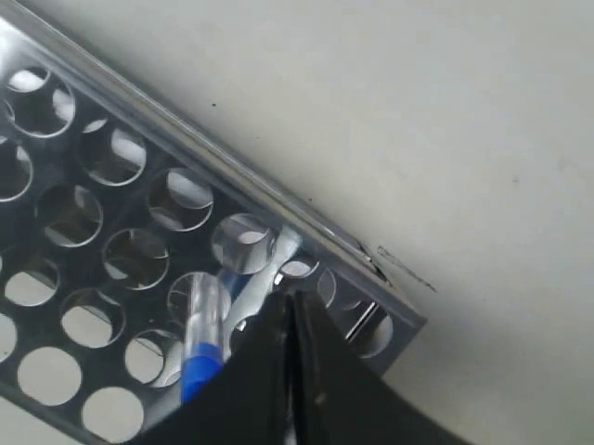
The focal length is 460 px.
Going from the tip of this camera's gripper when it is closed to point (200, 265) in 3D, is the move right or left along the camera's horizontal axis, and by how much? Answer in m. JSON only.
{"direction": "left", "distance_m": 0.032}

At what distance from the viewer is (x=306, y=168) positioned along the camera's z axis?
239 millimetres

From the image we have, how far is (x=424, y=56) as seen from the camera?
233 millimetres

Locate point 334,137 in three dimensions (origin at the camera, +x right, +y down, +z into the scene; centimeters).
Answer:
(2.0, -3.4, 23.7)

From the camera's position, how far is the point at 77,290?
0.15 meters

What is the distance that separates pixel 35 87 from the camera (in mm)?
145

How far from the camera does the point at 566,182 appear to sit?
0.25m

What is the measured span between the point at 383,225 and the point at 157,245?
13.1cm

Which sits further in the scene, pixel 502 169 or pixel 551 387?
pixel 551 387

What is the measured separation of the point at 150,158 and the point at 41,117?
1.43 inches

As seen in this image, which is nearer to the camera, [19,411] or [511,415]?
[19,411]

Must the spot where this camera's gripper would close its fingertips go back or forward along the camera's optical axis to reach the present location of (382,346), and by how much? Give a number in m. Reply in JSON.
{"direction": "forward", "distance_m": 0.044}

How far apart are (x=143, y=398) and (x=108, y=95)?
105mm

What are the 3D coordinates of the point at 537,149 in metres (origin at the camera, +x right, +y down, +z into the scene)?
(0.129, -0.029, 0.246)

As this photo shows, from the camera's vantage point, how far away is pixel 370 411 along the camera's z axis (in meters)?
0.07

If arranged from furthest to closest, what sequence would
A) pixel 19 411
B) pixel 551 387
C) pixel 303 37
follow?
pixel 551 387 > pixel 19 411 > pixel 303 37

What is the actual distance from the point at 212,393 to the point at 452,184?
20.3cm

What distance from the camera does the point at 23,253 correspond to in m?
0.15

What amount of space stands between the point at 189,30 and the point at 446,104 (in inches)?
5.29

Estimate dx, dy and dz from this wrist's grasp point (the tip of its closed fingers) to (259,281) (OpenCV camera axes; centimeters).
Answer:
(-1.2, -0.5, 3.7)

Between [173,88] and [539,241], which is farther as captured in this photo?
[539,241]

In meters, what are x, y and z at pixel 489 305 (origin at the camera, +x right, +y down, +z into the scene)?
(0.109, 0.058, 0.260)

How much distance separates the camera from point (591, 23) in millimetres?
236

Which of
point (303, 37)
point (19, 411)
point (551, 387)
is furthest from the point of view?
point (551, 387)

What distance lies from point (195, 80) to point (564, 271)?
0.742 ft

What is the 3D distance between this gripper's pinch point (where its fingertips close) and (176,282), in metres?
0.06

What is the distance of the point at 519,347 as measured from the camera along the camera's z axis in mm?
266
